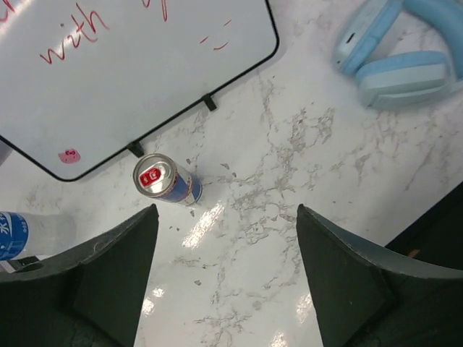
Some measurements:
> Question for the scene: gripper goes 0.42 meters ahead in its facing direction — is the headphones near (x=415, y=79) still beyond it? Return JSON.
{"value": false}
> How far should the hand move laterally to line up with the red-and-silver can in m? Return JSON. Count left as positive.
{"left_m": 0.077}
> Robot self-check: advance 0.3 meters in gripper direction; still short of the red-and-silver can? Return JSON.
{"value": false}
